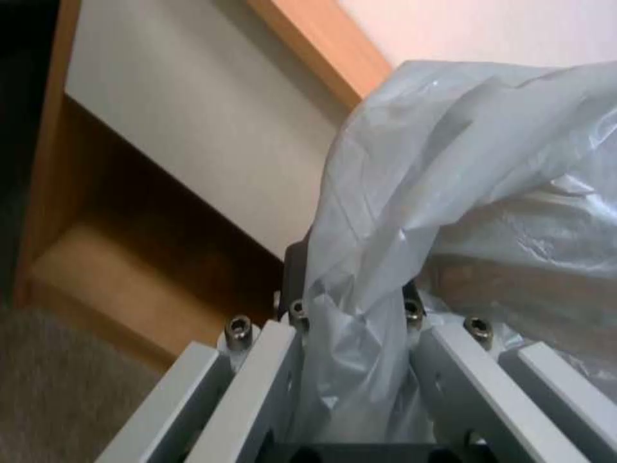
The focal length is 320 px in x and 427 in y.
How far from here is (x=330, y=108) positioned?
0.27 meters

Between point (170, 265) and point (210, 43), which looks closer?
point (210, 43)

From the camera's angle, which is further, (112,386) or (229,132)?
(112,386)

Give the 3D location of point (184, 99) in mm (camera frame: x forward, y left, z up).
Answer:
(276, 109, 88)

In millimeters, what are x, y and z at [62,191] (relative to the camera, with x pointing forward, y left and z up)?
(373, 296, 36)

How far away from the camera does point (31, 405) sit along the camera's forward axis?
382 millimetres

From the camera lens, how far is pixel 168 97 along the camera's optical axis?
276 millimetres

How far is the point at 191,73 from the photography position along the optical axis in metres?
0.27

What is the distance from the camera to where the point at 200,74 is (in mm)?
266

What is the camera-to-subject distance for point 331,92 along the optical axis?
0.864 feet

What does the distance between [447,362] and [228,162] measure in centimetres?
25.6

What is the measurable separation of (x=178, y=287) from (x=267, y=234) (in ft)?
0.86

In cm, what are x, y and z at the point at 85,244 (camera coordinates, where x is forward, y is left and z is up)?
(45.5, 32.6, -1.5)

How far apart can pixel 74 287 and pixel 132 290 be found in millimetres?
71

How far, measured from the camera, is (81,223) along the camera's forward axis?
46.8cm

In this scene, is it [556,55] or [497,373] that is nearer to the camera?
[497,373]

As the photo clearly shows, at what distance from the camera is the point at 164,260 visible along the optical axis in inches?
20.79

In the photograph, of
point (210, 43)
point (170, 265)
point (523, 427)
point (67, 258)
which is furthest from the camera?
point (170, 265)

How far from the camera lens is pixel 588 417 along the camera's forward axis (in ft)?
0.21

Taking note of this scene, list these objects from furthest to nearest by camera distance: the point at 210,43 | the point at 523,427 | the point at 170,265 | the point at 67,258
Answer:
1. the point at 170,265
2. the point at 67,258
3. the point at 210,43
4. the point at 523,427

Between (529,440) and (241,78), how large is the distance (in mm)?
261

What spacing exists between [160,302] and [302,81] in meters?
0.36

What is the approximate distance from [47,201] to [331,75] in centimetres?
33.7
